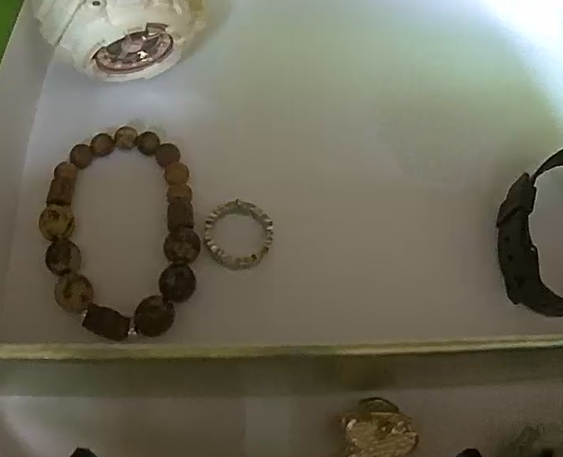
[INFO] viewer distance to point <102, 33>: 140 mm
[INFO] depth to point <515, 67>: 218 mm
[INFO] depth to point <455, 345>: 77 mm
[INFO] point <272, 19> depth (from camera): 200 mm
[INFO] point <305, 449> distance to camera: 133 mm
